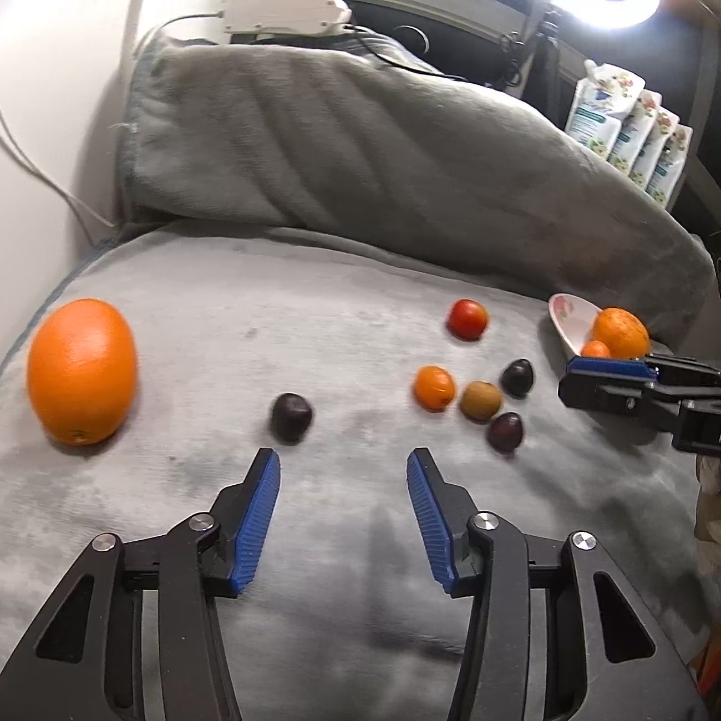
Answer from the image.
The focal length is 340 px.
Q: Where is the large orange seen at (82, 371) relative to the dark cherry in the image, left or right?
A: left
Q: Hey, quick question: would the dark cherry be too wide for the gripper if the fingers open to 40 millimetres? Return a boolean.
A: false
